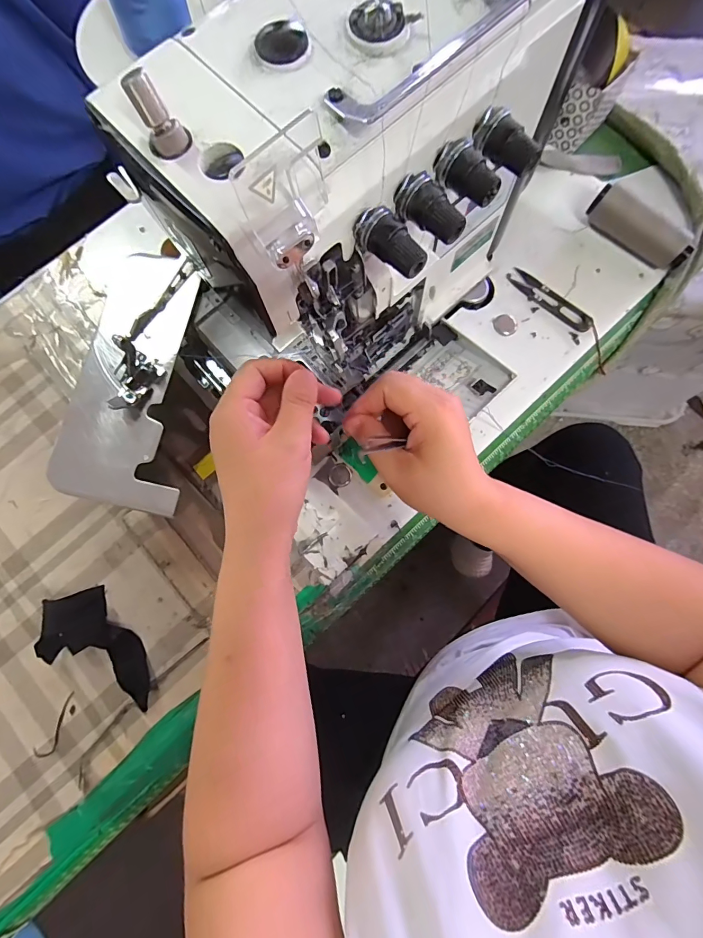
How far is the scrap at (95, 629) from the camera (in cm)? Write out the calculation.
Endpoints: (41, 618), (151, 674)
True span ≈ 11.2 cm
Span in pixels = sqrt((151 - 41)^2 + (674 - 618)^2) = 123 px
Focal length ≈ 400 px
Distance = focal length * true span / span in pixels = 400 * 11.2 / 123 = 36.4 cm
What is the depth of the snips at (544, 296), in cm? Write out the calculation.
Endpoints: (508, 273), (590, 330)
True span ≈ 10.6 cm
Span in pixels = sqrt((590 - 508)^2 + (330 - 273)^2) = 100 px
Distance = focal length * true span / span in pixels = 400 * 10.6 / 100 = 42.4 cm
